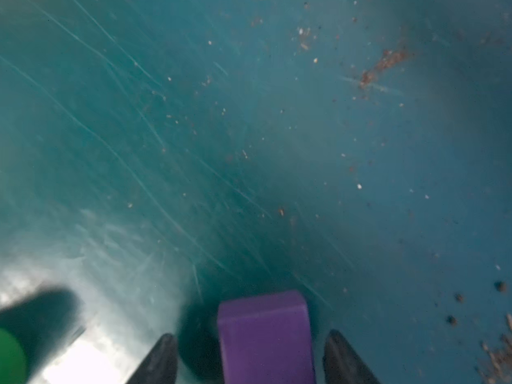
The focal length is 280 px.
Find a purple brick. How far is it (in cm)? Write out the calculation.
Position in the image: (262, 324)
Opposite edges: (222, 361), (311, 350)
Size in pixels = sqrt((311 - 222)**2 + (361 - 350)**2) = 90 px
Real size ~ 2.8 cm
Distance from the camera = focal length * real size / size in pixels = 280 * 2.8 / 90 = 8.7 cm
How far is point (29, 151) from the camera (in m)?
0.098
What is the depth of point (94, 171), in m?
0.099
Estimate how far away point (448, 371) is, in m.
0.105
